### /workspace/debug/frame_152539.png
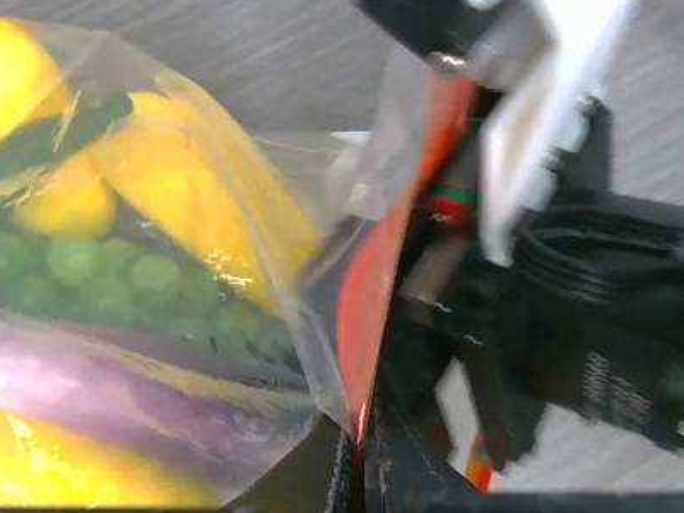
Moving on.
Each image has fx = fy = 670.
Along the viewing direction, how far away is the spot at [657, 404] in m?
~0.139 meters

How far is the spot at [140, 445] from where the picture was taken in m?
~0.235 meters

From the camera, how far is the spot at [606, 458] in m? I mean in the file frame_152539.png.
~0.310 meters

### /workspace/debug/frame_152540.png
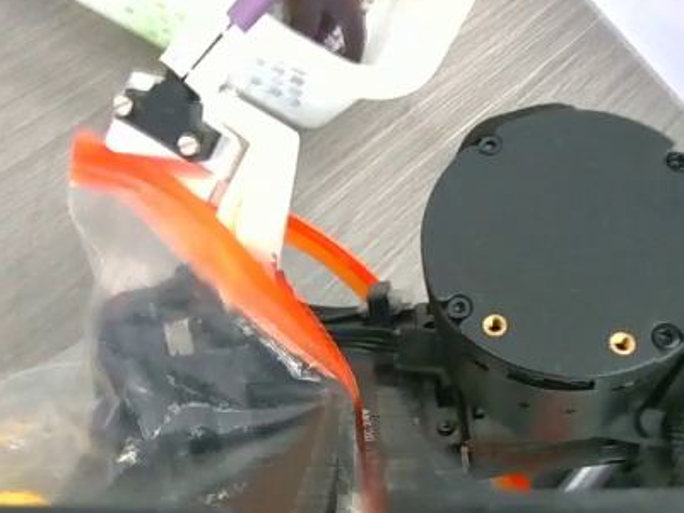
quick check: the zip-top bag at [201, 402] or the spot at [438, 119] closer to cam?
the zip-top bag at [201, 402]

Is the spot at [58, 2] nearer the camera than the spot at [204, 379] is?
no

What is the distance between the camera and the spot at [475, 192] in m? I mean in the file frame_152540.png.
~0.128 meters

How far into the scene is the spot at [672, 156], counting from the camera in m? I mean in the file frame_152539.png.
~0.322 meters

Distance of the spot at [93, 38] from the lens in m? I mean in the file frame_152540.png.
~0.388 meters

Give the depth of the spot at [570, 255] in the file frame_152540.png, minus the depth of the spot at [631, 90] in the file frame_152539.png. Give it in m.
-0.205 meters

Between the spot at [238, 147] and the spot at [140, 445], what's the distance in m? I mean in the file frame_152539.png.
~0.129 meters

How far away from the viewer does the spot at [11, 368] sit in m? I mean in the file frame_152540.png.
~0.315 meters

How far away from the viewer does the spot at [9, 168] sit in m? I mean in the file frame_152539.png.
~0.279 meters

